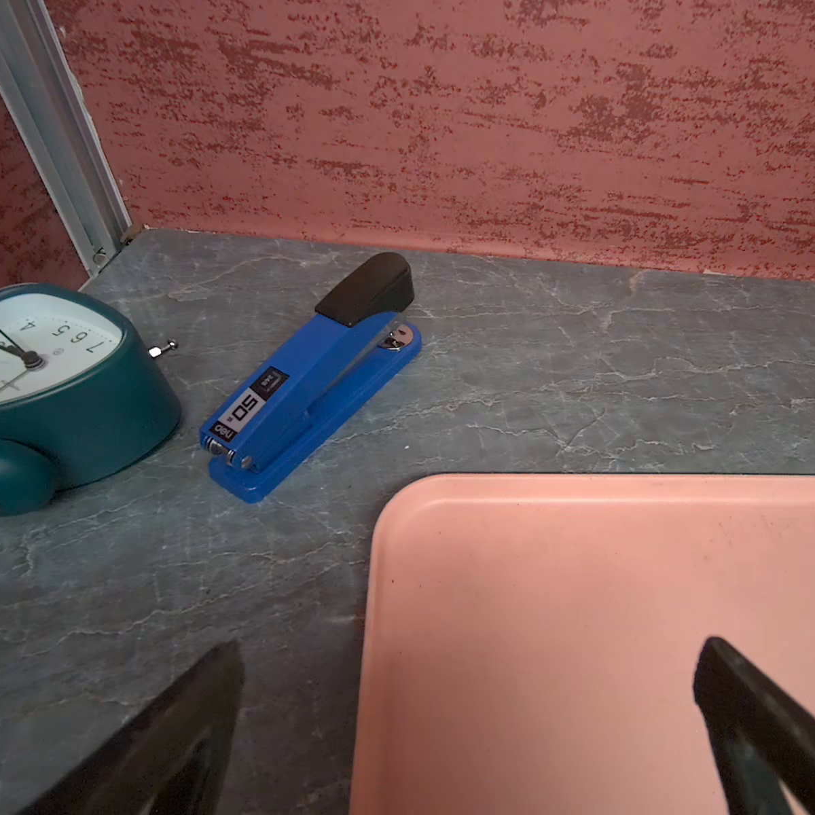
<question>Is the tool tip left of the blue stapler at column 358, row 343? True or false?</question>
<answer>false</answer>
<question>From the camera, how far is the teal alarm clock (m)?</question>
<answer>about 0.184 m</answer>
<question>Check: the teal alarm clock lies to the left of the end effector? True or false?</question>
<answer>true</answer>
